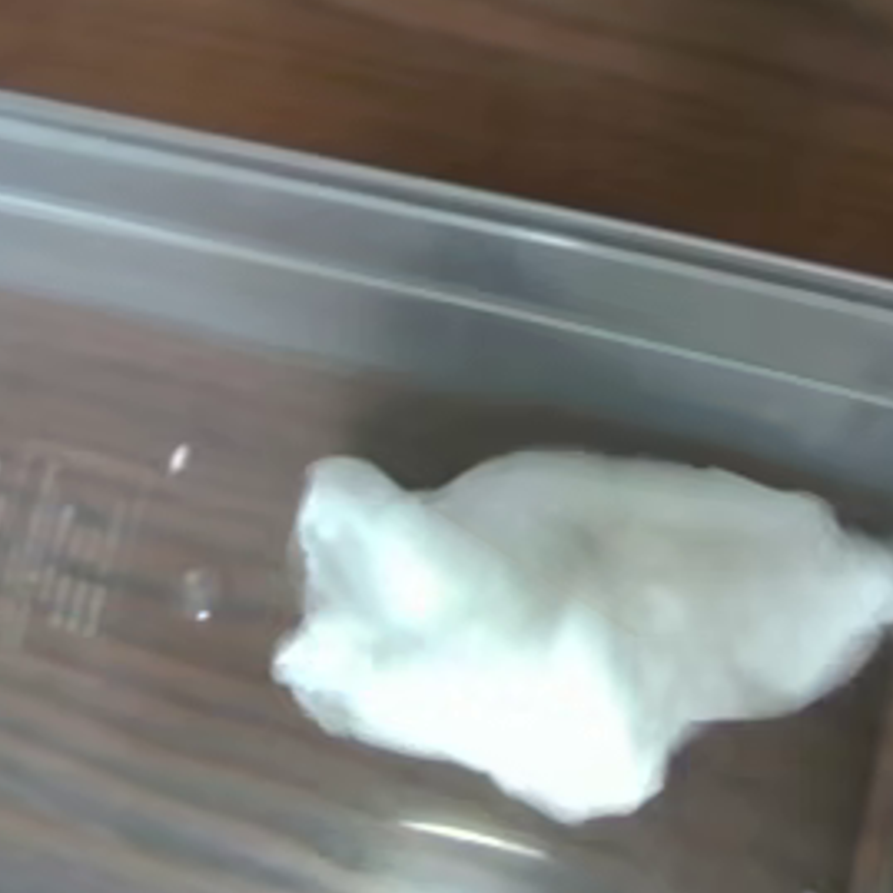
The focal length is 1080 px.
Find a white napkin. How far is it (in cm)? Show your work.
Location: (582, 602)
Opposite edges: (585, 817), (630, 458)
Size in the image = √((630 − 585)² + (817 − 458)²) = 362 px
Real size ≈ 6.6 cm
Depth = focal length × real size ÷ size in the image = 1080 × 6.6 ÷ 362 = 19.7 cm
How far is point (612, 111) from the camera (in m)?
0.25
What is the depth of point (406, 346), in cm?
23.4
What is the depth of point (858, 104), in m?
0.24
